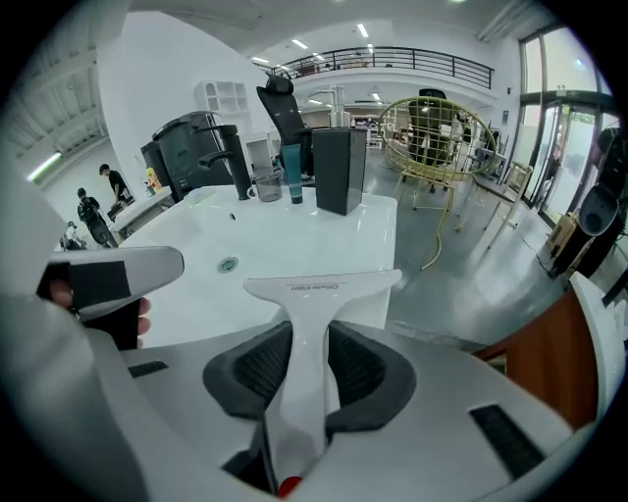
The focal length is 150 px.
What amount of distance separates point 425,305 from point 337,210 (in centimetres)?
65.1

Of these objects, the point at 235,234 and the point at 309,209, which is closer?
the point at 309,209

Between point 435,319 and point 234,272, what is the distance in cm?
78.3

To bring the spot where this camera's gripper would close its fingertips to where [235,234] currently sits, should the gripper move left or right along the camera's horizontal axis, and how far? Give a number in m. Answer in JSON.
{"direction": "left", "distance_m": 0.195}

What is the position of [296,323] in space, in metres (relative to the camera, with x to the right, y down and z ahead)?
(-0.012, 0.056, 0.102)

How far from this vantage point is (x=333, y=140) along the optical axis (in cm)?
17.1

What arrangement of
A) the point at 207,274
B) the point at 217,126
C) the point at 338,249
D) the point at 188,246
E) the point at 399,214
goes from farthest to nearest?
1. the point at 399,214
2. the point at 188,246
3. the point at 207,274
4. the point at 217,126
5. the point at 338,249

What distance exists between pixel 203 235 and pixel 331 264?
0.486 m

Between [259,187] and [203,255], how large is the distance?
0.892 feet

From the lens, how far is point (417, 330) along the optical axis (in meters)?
0.481

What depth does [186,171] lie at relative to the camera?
1.060m

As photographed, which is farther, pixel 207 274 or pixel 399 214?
pixel 399 214

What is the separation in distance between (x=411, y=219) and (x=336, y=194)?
1142 millimetres

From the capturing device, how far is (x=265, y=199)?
1.033 feet

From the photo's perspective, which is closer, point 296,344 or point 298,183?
point 296,344

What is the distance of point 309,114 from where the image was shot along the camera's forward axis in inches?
159.46

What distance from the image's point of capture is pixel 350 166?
0.184 metres

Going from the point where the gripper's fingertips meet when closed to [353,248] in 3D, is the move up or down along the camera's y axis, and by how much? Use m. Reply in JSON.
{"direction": "up", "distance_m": 0.052}

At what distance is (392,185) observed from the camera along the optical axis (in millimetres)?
1633

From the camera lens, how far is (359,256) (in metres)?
0.172

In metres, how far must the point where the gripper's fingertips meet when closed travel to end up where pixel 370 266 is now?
0.094

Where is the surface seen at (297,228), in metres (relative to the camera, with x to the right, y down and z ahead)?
(-0.026, -0.031, 0.241)

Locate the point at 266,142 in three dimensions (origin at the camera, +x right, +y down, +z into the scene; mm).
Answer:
(-948, -2125, 2540)

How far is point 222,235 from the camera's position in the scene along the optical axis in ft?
1.293

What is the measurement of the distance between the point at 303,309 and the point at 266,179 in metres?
0.289

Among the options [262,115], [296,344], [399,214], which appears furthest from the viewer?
[262,115]

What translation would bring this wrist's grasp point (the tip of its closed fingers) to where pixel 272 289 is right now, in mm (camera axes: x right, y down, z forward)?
(-29, -16, 18)
